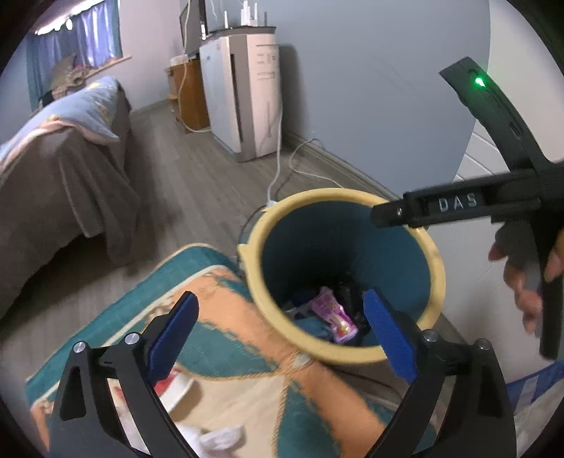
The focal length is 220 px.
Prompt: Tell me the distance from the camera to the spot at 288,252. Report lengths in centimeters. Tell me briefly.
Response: Maybe 36.0 centimeters.

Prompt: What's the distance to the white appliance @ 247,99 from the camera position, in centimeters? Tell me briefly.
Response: I'd estimate 74.1 centimeters.

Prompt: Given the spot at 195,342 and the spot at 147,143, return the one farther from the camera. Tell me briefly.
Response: The spot at 147,143 is farther.

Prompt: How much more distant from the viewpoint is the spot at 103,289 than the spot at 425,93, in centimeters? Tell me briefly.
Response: Approximately 11.7 centimeters.

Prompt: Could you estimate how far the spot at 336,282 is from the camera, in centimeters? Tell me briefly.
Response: Roughly 44.1 centimeters from the viewpoint.

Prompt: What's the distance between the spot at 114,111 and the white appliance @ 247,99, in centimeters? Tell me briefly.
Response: I get 70.3 centimeters.

